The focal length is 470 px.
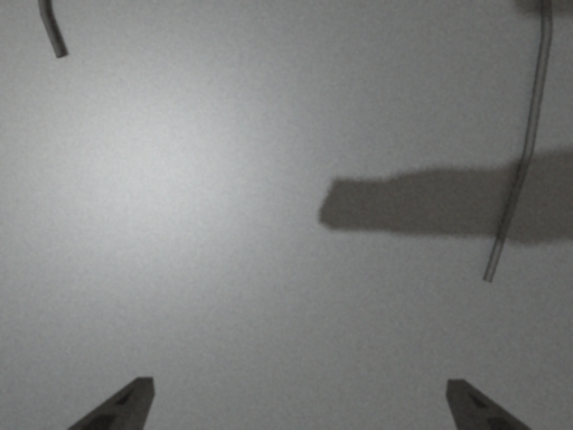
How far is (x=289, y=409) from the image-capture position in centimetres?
27.6

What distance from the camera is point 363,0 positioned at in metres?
0.217

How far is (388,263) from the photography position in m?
0.249

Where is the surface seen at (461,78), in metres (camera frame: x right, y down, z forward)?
(0.083, -0.064, 0.222)

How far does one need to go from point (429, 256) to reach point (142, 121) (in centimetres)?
16.3

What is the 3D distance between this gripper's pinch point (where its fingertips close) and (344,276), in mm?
122

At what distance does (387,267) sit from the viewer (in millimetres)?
249

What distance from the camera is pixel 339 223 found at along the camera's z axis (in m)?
0.245

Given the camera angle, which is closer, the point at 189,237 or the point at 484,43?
the point at 484,43

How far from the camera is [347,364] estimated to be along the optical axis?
26.6 cm

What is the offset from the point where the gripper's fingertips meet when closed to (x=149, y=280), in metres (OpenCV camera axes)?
(-0.080, -0.013, 0.128)

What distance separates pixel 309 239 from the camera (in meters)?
0.249

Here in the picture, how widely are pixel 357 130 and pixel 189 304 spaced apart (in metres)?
0.132

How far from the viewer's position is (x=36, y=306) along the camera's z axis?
0.894 feet

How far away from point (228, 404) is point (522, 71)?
0.237 metres

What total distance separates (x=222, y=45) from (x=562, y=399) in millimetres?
261

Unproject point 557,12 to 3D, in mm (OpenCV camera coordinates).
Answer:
(122, -91, 212)

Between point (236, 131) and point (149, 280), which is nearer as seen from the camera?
point (236, 131)

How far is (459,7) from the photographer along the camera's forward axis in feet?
0.705

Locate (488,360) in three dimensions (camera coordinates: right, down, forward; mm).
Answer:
(110, 79, 258)

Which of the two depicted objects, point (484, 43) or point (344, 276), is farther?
point (344, 276)

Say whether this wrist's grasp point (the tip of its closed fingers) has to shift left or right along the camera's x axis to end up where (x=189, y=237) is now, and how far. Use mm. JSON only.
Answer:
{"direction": "left", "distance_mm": 56}

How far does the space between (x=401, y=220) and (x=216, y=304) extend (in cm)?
11.0

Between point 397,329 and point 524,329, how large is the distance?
6.6cm
